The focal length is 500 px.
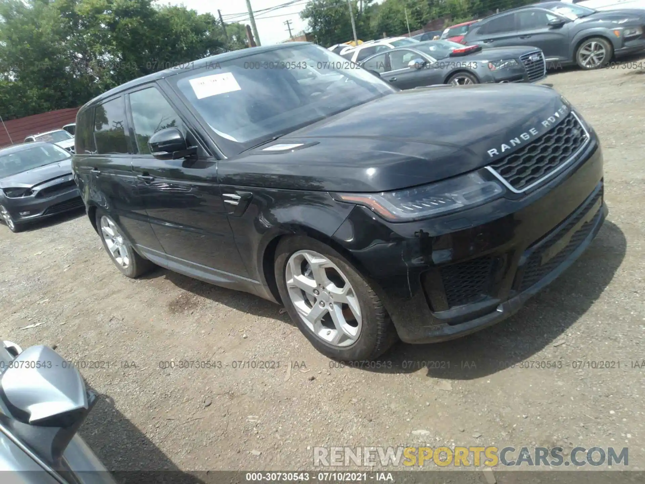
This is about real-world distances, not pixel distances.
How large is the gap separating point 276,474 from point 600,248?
260 cm

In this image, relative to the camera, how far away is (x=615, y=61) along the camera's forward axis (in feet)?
35.5

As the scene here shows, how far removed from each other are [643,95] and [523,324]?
6.00 m

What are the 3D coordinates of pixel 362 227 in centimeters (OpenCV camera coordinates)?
(19, -7, 237)

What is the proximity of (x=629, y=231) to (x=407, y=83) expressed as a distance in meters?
7.82

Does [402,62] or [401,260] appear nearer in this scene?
[401,260]

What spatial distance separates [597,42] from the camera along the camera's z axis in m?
10.4

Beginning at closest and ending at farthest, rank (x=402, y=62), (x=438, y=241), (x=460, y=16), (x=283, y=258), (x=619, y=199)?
(x=438, y=241), (x=283, y=258), (x=619, y=199), (x=402, y=62), (x=460, y=16)

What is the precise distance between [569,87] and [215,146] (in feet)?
27.8

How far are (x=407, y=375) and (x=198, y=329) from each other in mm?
1789

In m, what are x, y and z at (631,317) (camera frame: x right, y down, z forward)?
(1.69, 0.41, 2.77)

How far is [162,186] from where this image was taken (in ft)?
11.8

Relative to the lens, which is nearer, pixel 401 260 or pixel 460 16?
pixel 401 260

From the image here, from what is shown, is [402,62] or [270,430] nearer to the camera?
[270,430]

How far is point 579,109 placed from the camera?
741 centimetres

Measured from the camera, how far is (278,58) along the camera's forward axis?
3848 mm

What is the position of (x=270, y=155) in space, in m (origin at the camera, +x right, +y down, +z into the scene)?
(-0.30, -0.49, 2.88)

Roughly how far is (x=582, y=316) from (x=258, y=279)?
1.90m

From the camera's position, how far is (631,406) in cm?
225

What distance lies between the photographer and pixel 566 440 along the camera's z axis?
7.09 feet

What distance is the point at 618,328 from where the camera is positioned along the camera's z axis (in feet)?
8.89

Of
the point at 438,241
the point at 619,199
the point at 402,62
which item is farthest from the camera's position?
the point at 402,62

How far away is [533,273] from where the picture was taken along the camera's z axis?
255 centimetres
